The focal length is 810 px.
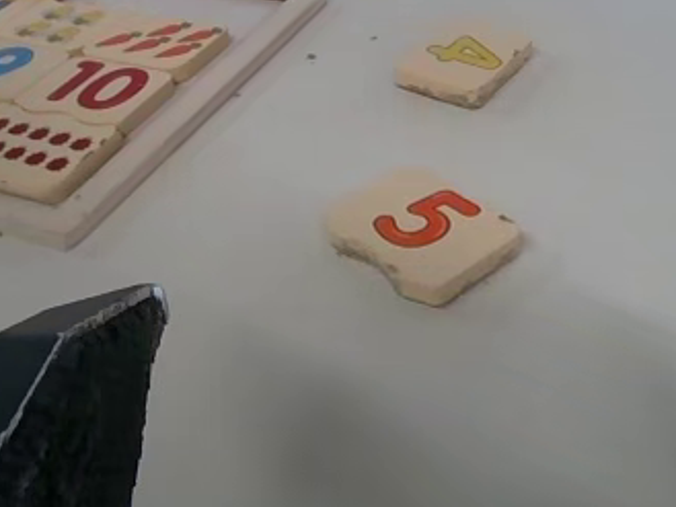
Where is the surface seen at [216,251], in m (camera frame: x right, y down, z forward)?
(-0.025, 0.000, 0.170)

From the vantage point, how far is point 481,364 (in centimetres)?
13.9

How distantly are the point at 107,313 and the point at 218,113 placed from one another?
0.132 m

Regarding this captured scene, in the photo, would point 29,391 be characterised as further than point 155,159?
No

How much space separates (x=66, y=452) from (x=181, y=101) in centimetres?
15.3

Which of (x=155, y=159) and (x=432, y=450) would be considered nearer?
(x=432, y=450)

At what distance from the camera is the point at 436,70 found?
0.211 meters

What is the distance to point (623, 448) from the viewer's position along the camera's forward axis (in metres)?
0.121

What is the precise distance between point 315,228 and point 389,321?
32 mm

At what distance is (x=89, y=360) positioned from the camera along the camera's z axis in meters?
0.079

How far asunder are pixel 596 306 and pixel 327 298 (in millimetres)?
51

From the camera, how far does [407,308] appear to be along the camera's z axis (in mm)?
151

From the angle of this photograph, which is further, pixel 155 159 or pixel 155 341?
pixel 155 159

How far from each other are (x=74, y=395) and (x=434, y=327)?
0.084 metres

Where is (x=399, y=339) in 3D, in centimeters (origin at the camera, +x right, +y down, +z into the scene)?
(1.1, 1.6, 14.6)

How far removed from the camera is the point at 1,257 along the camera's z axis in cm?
17.5

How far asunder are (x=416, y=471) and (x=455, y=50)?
0.434 ft

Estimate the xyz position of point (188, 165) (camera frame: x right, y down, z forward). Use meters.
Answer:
(-0.036, -0.021, 0.194)

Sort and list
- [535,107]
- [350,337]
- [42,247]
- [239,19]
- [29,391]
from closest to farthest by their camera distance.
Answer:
[29,391] < [350,337] < [42,247] < [535,107] < [239,19]

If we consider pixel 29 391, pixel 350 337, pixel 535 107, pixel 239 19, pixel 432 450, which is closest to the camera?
pixel 29 391

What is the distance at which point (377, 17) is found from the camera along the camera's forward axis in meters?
0.244

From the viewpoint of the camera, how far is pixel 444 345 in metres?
0.143

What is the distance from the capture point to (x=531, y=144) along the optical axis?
0.188 meters
